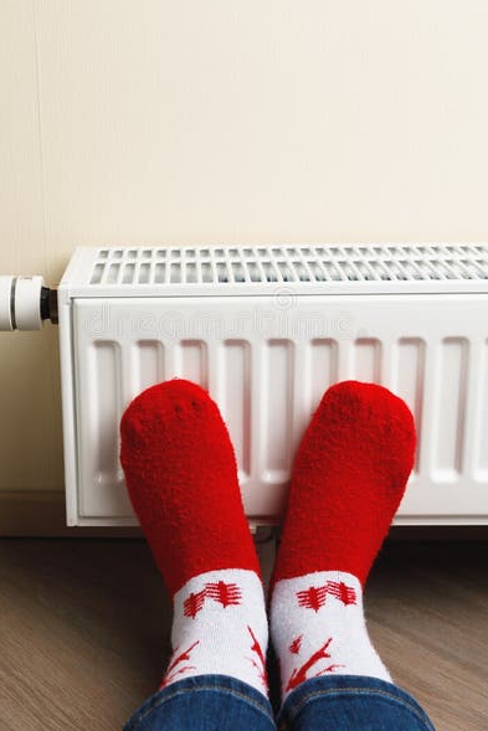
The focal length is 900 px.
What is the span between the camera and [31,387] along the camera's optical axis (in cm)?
86

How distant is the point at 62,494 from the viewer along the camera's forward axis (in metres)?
0.89

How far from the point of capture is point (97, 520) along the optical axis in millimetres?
734

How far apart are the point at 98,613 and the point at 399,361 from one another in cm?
34

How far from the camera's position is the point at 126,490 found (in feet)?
2.37

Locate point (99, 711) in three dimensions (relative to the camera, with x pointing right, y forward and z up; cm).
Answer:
(-11, 67, -25)

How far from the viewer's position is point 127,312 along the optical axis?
2.18 feet

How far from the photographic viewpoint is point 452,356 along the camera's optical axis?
695mm

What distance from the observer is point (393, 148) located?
0.79 m

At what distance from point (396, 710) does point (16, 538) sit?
1.59 feet

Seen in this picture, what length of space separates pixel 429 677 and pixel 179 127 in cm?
50

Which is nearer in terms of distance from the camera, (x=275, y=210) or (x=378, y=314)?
(x=378, y=314)

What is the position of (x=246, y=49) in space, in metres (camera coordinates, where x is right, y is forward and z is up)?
(0.00, 0.76, 0.27)

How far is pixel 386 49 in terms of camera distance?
30.0 inches

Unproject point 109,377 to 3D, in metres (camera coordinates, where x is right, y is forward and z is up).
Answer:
(-0.10, 0.69, -0.01)

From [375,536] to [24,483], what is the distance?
0.37 m

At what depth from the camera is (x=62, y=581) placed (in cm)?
84

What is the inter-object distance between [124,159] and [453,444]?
14.6 inches

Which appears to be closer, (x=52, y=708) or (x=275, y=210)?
(x=52, y=708)

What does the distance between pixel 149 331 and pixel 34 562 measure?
314 millimetres
